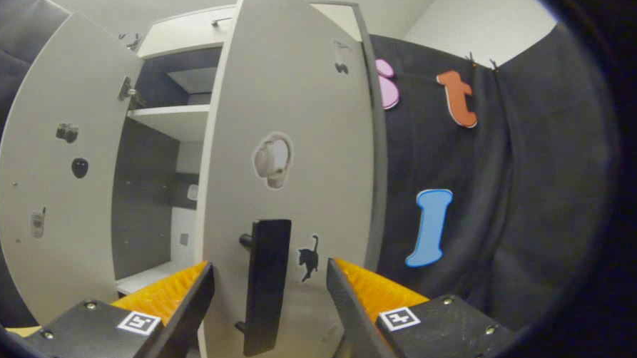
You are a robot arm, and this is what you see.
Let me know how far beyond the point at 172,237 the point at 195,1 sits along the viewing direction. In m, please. 0.424
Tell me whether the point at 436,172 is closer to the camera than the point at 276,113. No.
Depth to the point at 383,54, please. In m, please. 0.720
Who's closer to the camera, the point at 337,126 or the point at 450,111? point at 337,126
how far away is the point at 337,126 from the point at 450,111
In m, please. 0.675
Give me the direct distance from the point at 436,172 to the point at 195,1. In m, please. 1.948
